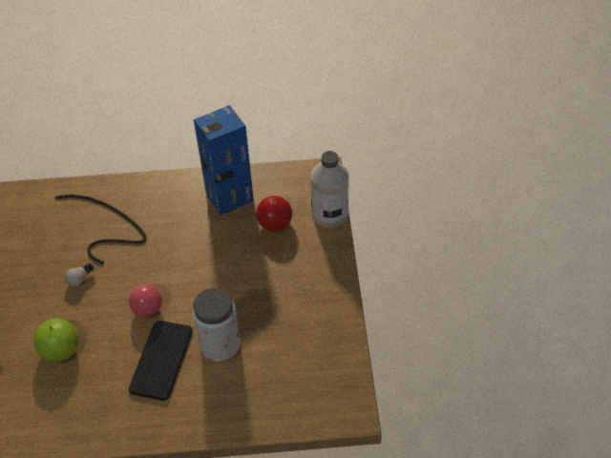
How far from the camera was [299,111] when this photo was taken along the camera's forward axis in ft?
9.115

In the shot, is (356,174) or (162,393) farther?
(356,174)

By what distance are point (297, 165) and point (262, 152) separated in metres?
0.980

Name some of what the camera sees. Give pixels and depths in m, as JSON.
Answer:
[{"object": "jar", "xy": [216, 324], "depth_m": 1.334}, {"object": "box", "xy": [224, 159], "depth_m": 1.517}]

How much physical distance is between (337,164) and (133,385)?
512 mm

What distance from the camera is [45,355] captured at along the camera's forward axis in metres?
1.387

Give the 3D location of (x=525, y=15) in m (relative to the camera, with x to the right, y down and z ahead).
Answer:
(0.792, -0.768, 3.065)

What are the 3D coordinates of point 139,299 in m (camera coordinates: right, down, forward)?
(-0.280, 0.119, 1.439)

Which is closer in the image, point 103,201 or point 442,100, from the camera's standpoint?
point 103,201

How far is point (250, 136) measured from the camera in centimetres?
270.8

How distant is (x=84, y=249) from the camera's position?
1577 mm

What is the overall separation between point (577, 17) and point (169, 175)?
1955mm

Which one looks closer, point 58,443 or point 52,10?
point 58,443

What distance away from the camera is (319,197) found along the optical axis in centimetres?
153.9

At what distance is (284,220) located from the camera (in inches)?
61.31

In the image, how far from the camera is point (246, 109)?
2.789 m

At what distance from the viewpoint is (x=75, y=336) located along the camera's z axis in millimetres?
1408

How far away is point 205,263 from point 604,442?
1.112 m
